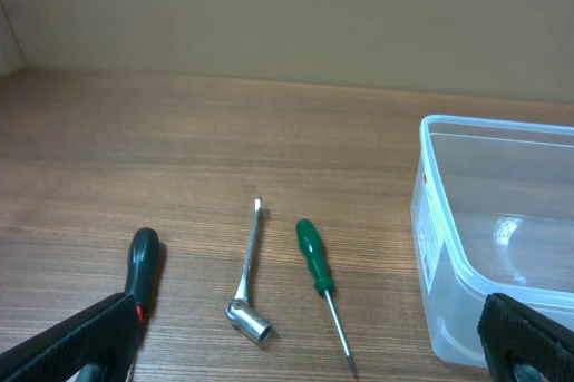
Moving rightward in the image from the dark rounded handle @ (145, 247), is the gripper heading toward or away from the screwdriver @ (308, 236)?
Toward.
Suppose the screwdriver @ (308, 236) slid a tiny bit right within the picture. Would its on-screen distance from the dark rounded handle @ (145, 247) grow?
Yes.
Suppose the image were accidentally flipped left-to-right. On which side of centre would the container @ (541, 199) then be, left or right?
Left.
